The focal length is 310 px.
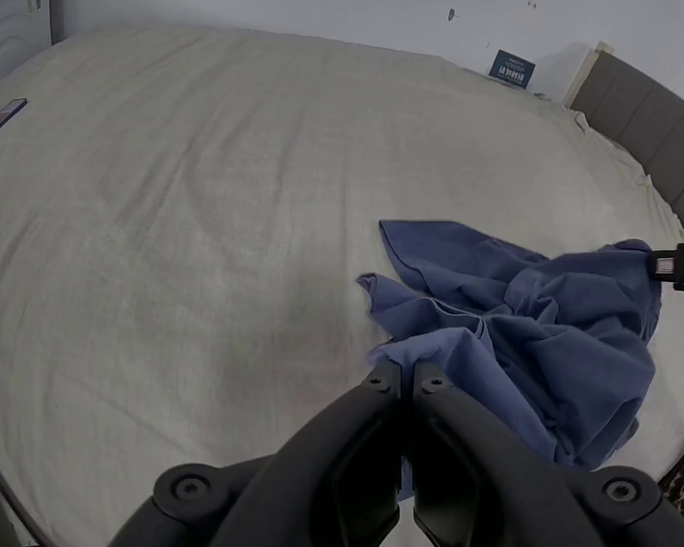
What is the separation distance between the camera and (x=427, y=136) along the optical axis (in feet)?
1.485

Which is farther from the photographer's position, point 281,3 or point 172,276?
point 281,3

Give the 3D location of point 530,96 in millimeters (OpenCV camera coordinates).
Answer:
(638, -612, 803)

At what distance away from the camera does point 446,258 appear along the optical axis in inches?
12.15

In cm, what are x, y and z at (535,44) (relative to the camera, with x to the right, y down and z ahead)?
(68.9, -84.9, 76.1)

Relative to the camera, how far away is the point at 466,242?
1.069 ft

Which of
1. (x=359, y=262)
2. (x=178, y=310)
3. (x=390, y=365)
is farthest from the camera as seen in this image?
(x=359, y=262)

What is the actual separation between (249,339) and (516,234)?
0.335 m

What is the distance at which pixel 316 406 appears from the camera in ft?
0.709

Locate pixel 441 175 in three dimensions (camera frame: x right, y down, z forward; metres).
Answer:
(0.136, -0.135, 0.394)

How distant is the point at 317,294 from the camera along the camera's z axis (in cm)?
26.8

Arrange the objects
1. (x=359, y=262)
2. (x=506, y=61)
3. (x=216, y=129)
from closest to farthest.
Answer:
(x=359, y=262) < (x=216, y=129) < (x=506, y=61)

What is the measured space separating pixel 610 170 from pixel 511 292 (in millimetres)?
635

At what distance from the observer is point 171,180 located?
30.8cm

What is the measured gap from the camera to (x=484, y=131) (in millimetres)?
506

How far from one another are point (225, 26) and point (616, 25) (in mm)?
1530

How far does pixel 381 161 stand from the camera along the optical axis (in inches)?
15.38

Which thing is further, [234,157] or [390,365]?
[234,157]

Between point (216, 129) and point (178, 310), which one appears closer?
point (178, 310)

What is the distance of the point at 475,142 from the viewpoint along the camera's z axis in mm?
474

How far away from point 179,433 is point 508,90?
3.660 ft

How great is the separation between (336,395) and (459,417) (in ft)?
0.535

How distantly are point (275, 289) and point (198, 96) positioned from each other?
37.6cm
